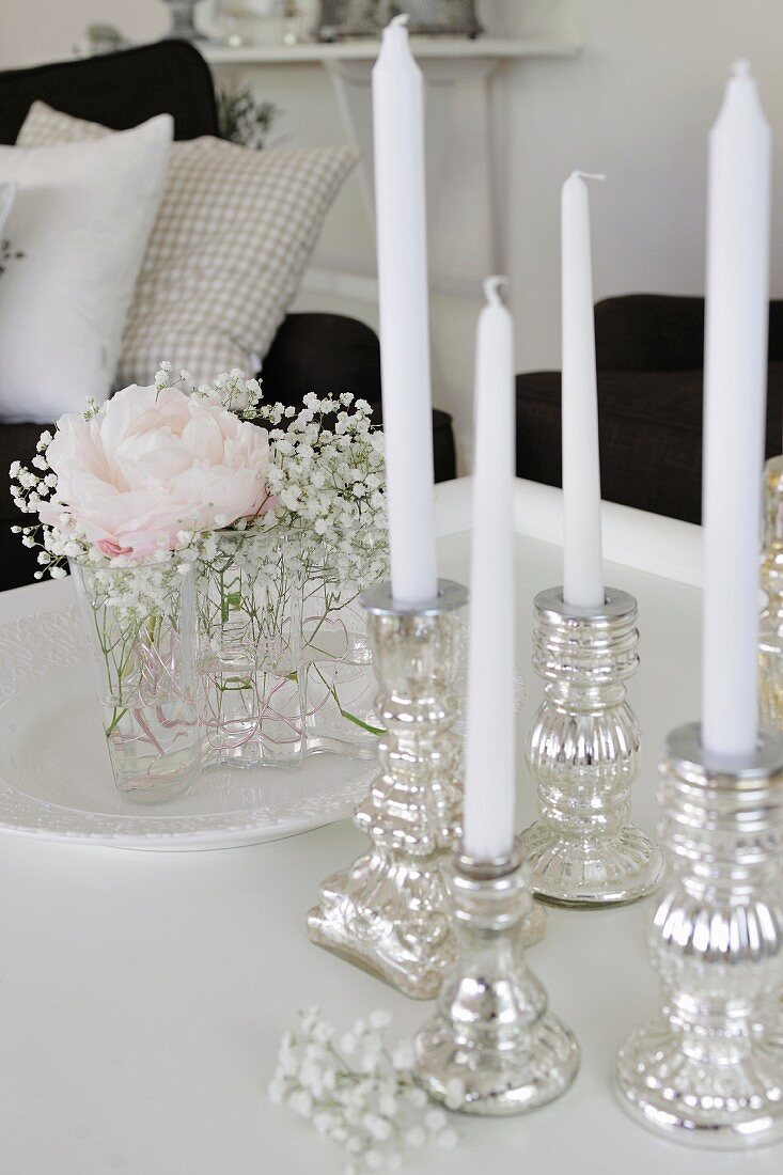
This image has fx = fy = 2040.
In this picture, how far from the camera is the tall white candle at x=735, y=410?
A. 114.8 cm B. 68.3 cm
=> B
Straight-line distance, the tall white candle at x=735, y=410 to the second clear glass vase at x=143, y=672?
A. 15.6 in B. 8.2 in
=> A
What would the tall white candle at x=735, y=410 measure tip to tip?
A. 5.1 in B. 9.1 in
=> B
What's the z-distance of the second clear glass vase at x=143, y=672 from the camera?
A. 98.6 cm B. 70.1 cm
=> A
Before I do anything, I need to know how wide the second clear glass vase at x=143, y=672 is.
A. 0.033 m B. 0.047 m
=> B
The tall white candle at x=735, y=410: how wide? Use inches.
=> 0.7 in
